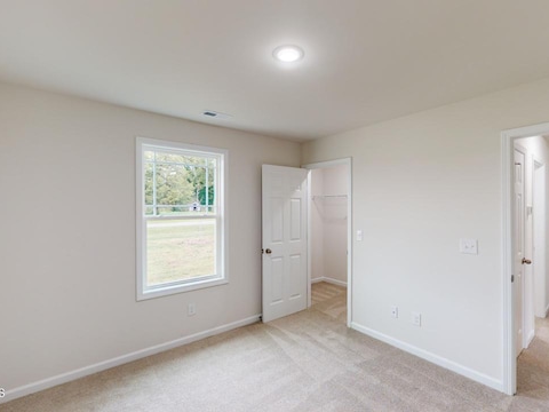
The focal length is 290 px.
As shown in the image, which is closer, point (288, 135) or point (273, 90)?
point (273, 90)

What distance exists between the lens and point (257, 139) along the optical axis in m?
3.89

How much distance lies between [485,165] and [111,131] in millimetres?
3452

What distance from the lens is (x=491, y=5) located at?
1.35m

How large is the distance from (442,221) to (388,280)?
0.91 m

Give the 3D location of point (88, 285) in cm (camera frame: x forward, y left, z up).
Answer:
(269, 171, -73)

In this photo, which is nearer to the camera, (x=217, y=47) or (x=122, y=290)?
(x=217, y=47)

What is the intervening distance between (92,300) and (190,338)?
1126 mm

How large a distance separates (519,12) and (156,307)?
3.61 meters

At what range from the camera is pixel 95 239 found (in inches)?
108

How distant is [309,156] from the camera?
14.1ft

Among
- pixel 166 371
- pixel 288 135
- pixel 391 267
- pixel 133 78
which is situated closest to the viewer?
pixel 133 78

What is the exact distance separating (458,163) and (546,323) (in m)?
2.79

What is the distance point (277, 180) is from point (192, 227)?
1.30m

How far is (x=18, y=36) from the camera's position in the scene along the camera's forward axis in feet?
5.46

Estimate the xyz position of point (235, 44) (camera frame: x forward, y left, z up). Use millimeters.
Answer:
(1721, 232, 965)

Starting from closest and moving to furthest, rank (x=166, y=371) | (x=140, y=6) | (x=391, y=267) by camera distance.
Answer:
(x=140, y=6) < (x=166, y=371) < (x=391, y=267)

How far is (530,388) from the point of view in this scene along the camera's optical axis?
7.74 feet

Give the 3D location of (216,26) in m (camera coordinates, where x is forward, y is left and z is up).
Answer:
(1.56, 0.31, 0.96)

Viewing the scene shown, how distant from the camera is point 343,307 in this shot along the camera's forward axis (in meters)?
4.35

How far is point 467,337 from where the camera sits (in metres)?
2.59

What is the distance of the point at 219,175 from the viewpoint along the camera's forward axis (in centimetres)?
362

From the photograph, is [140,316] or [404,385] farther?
[140,316]
